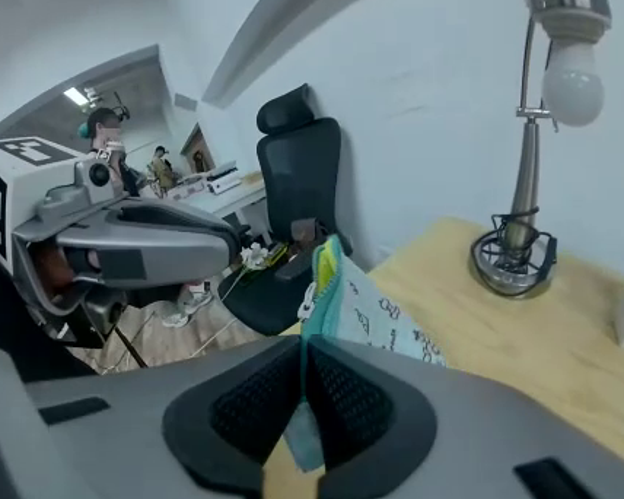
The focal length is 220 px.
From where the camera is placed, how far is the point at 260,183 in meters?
1.253

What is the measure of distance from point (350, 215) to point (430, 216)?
16.68 inches

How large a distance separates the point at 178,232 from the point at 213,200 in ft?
4.151

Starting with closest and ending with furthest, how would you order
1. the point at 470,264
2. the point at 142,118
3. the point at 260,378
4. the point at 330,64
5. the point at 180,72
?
the point at 260,378 → the point at 470,264 → the point at 330,64 → the point at 180,72 → the point at 142,118

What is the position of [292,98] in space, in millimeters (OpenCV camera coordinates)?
(-78, -622, 782)

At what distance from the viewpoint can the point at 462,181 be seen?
0.534m

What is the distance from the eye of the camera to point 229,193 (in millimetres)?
1259

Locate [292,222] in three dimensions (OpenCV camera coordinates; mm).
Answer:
(-94, -129, 1040)

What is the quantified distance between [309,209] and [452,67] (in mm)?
721

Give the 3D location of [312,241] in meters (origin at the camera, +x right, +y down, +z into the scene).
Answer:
(0.003, -0.033, 0.921)

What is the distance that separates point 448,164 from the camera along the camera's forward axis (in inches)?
21.35

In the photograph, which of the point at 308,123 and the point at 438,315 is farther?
the point at 308,123

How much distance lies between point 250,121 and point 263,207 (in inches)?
24.97

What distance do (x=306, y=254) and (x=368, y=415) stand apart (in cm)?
64.4

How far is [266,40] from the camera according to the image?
76.9 centimetres

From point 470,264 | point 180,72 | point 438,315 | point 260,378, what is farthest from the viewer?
point 180,72

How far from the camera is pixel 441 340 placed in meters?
0.262

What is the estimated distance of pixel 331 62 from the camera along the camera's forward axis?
621mm

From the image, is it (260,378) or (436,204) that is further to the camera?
(436,204)

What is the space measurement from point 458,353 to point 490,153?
1.596ft

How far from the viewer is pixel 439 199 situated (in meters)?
0.628

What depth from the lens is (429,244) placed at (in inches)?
16.86
